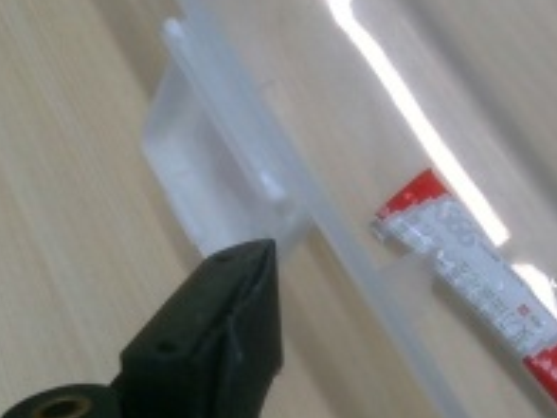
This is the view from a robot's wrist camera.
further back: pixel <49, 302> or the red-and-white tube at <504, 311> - Pixel <49, 302>
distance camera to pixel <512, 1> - 27.3 centimetres
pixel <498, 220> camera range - 24.4 centimetres
